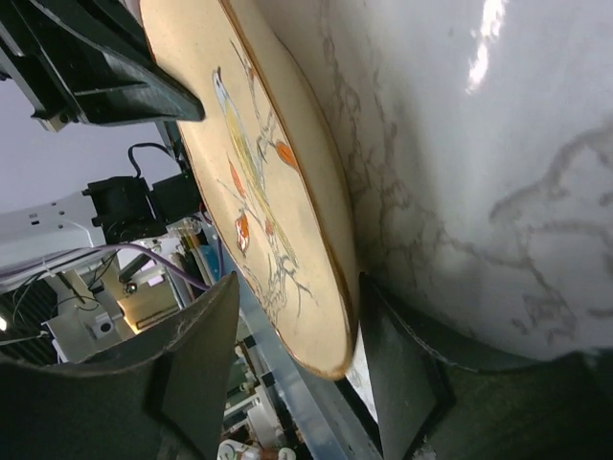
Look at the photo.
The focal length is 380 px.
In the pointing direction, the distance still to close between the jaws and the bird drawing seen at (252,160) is 69 millimeters.
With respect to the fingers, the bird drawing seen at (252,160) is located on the left.
